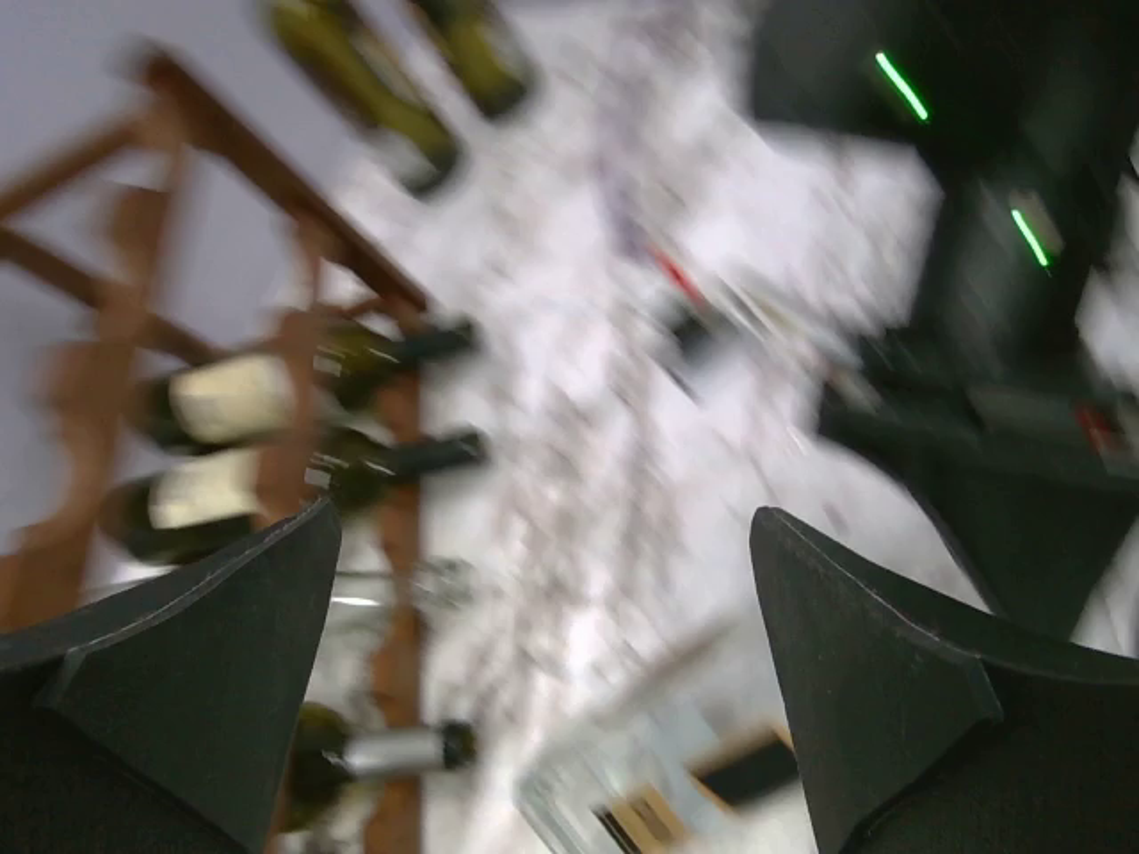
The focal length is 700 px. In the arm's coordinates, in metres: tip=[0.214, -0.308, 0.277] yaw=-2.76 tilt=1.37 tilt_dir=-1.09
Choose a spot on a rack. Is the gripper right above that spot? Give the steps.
Rack: at (180, 123)
Spot straight below the gripper: (778, 684)
Gap right in the image ≈ -0.252 m
Gap up in the image ≈ 0.287 m
Image right, in the arm's axes = (cos(yaw), sin(yaw)) = (cos(-2.76), sin(-2.76)) = (-0.928, -0.372)
Image up, in the arm's axes = (-sin(yaw), cos(yaw)) = (0.372, -0.928)
Move = gap right * image right + gap up * image up = -0.252 * (-0.928, -0.372) + 0.287 * (0.372, -0.928) = (0.341, -0.173) m
Goal = tip + move = (0.214, -0.308) + (0.341, -0.173) = (0.555, -0.481) m
Distance to move = sqrt(0.341^2 + (-0.173)^2) = 0.382 m
Lined up (within 0.02 m)? 0.382 >= 0.02, so no
